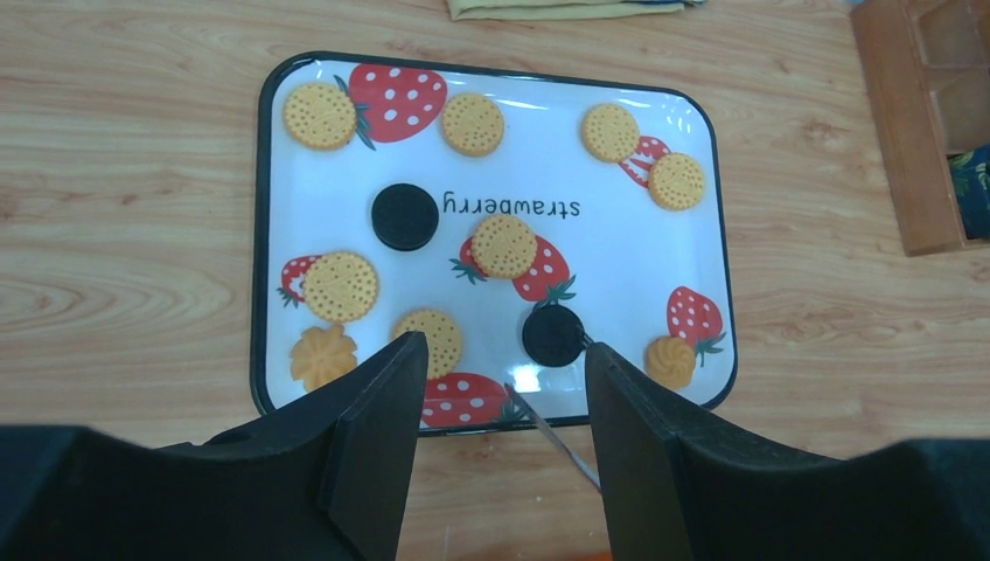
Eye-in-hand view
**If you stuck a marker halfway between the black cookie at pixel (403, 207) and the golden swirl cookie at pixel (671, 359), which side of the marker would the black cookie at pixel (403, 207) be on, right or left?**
left

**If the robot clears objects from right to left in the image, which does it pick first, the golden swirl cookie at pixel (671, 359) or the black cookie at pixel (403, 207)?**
the golden swirl cookie

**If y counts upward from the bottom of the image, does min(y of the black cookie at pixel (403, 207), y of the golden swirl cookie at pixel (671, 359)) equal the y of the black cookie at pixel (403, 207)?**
no

